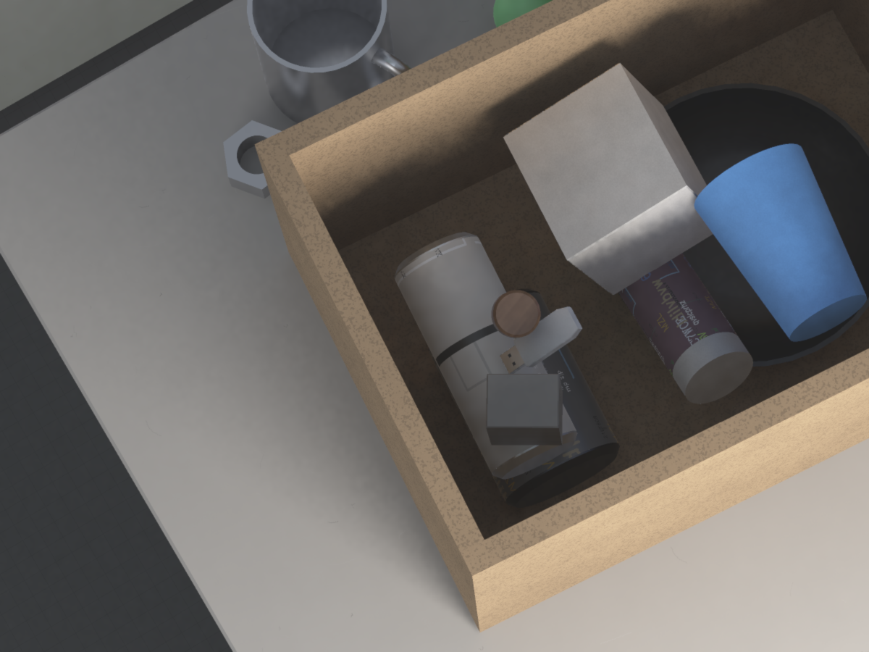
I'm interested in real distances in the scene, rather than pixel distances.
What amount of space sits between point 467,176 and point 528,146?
0.133 m

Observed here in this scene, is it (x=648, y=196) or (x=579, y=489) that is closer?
(x=648, y=196)

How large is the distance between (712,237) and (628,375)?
0.098 metres

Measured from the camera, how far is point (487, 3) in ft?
5.886

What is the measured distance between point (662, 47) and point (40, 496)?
0.953m

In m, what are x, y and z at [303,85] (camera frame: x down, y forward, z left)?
(-0.141, 1.696, 0.077)

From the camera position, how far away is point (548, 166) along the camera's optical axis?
5.264ft

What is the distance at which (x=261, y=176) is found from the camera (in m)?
1.751

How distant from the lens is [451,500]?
149.8cm

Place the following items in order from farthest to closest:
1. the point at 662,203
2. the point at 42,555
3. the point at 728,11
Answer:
the point at 42,555, the point at 728,11, the point at 662,203

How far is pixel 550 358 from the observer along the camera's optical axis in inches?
65.67

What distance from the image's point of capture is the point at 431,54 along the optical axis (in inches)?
70.37

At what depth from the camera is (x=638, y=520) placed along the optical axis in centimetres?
158.6

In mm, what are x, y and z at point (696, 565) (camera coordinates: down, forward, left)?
(141, 1707, -154)

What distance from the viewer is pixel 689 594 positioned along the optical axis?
67.06 inches

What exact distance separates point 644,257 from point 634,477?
17.3 cm

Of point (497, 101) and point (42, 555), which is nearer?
point (497, 101)
